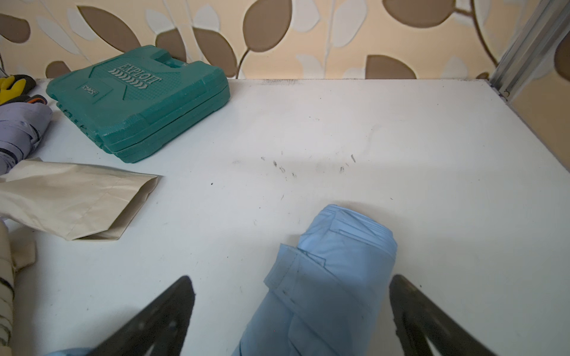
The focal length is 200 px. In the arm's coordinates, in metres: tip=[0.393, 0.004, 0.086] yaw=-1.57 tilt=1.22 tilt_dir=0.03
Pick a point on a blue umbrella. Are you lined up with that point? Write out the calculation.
Blue umbrella: pixel (332, 278)
Where the gripper would land if lowered straight down: (294, 306)
Error right in the image ≈ 0.024 m
Error up in the image ≈ 0.015 m
Image right, in the arm's axes = (cos(yaw), sin(yaw)) = (cos(-1.57), sin(-1.57)) = (0.001, -1.000)
Image up, in the arm's axes = (-sin(yaw), cos(yaw)) = (1.000, 0.001)
Move = error right · image right + error up · image up = 0.024 · (0.001, -1.000) + 0.015 · (1.000, 0.001) = (0.015, -0.024) m
Goal = tip + move = (0.393, 0.004) + (0.015, -0.024) = (0.408, -0.020) m
Length of the move = √(0.015² + (-0.024)²) = 0.028 m
Lined up (within 0.02 m)? 0.028 ≥ 0.02, so no
